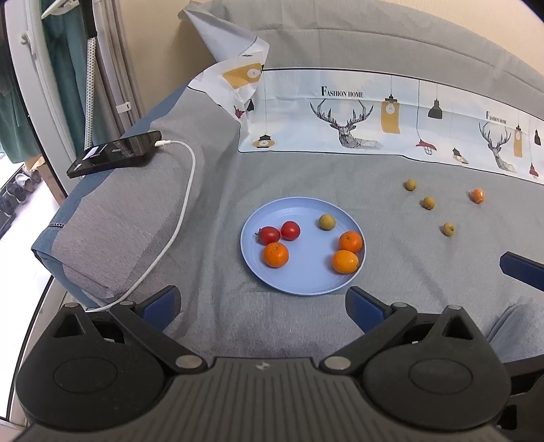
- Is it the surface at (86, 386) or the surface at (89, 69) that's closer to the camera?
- The surface at (86, 386).
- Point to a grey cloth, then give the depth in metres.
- (305, 177), 0.541 m
